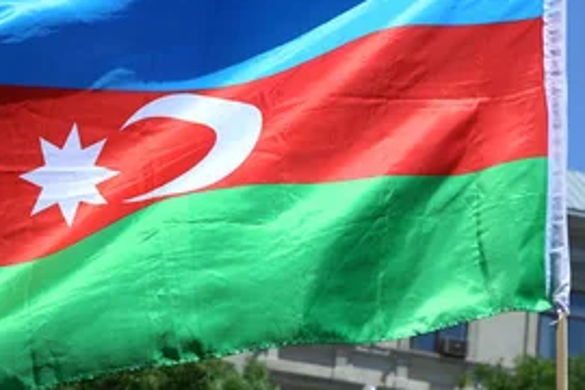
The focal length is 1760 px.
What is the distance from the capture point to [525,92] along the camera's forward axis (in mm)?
7807

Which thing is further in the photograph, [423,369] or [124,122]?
[423,369]

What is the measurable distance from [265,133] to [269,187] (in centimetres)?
27

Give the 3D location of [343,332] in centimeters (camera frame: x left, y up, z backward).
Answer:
(-21, -56, -717)

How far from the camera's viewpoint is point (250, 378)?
32178mm

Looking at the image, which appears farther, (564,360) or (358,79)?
(358,79)

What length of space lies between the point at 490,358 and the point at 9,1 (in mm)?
35483

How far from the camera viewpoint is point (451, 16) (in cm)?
792

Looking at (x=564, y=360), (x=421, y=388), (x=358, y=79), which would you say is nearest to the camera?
(x=564, y=360)

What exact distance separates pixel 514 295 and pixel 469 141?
74 centimetres

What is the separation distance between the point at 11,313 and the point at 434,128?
2044 mm

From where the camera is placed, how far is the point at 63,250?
23.2 ft

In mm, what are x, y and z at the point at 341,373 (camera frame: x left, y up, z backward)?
(-1152, -4234, -41822)

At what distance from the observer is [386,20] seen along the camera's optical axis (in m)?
7.87

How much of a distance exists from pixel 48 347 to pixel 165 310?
508 mm

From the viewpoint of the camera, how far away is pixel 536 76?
25.7 feet

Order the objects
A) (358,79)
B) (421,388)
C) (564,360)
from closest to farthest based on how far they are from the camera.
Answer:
(564,360), (358,79), (421,388)

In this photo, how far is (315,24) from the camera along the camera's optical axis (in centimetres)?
790

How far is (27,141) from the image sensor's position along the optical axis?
7.32 metres

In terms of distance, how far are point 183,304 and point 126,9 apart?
1.35 meters

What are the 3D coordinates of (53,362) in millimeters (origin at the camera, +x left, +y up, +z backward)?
(928, -652, -6795)

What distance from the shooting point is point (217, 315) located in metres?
7.08
